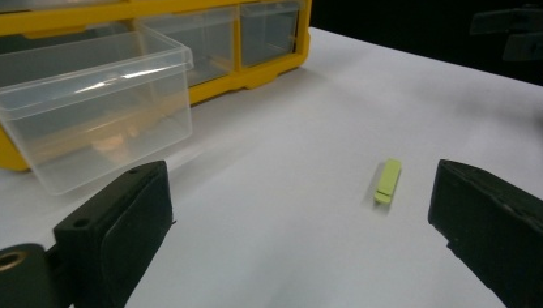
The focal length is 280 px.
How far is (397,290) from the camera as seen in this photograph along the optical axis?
0.582ft

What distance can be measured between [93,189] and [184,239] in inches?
3.67

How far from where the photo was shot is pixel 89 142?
0.188 metres

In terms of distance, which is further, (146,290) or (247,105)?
(247,105)

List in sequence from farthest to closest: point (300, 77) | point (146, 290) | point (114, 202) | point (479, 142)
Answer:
point (300, 77) > point (479, 142) > point (146, 290) > point (114, 202)

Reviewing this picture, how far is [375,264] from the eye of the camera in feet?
0.626

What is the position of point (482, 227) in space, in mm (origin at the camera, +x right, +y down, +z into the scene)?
(54, 19, 73)

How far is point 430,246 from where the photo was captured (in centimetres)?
20.5

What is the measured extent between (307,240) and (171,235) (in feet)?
0.314

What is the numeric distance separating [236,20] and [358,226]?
25.8cm

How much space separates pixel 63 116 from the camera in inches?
6.59

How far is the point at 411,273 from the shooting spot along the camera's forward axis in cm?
18.7

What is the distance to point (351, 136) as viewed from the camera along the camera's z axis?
1.021 ft

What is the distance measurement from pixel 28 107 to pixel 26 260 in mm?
135

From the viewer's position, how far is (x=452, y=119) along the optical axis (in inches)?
13.96

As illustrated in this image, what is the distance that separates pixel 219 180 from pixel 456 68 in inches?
19.01

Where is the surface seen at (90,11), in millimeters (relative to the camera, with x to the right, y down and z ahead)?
(-143, -113, 220)

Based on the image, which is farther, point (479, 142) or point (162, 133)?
point (479, 142)

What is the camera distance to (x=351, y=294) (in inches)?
6.82

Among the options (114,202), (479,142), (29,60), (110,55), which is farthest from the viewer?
(479,142)

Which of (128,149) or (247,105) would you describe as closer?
(128,149)

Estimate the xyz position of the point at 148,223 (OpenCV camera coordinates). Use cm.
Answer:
(-3.4, 1.9, 7.7)

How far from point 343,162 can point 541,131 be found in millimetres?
268
